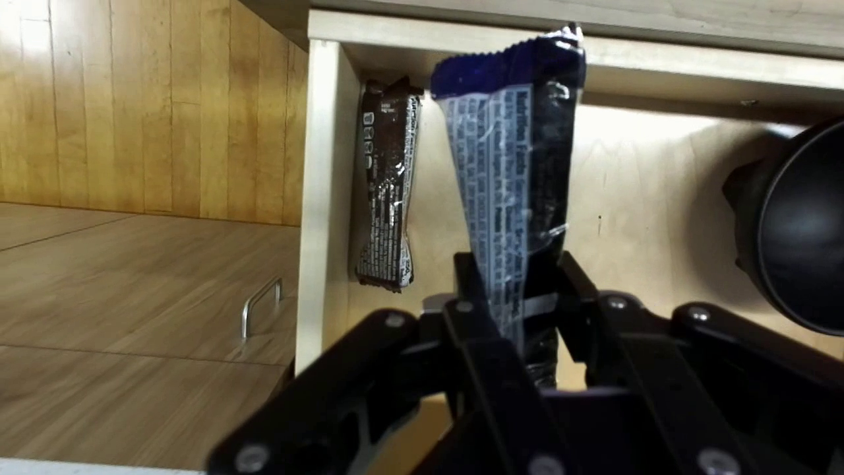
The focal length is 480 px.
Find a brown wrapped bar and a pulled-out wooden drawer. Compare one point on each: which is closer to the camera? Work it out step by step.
Brown wrapped bar: at (389, 185), depth ≈ 29.0 cm
Pulled-out wooden drawer: at (320, 198), depth ≈ 22.8 cm
Depths: 22.8 < 29.0
Closer to the camera: pulled-out wooden drawer
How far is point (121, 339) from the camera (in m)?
0.41
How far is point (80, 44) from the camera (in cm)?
99.5
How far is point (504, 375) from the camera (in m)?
0.09
